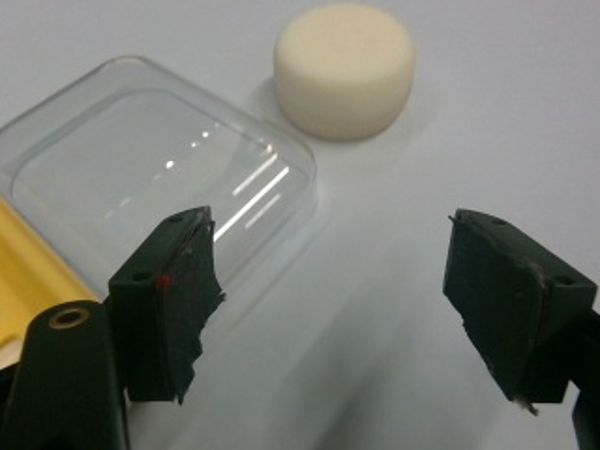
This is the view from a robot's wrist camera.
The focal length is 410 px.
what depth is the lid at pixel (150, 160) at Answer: The camera is 0.193 meters from the lid at pixel (150, 160).
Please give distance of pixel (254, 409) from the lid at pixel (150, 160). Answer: Around 0.123 meters.
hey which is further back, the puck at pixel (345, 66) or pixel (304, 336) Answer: I think the puck at pixel (345, 66).
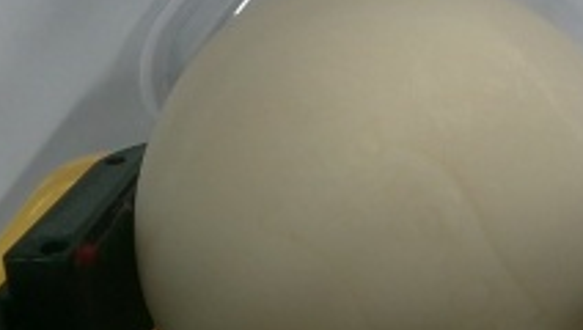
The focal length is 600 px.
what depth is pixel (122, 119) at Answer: The camera is 0.158 meters from pixel (122, 119).
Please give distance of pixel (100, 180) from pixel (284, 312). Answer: Around 0.035 meters.
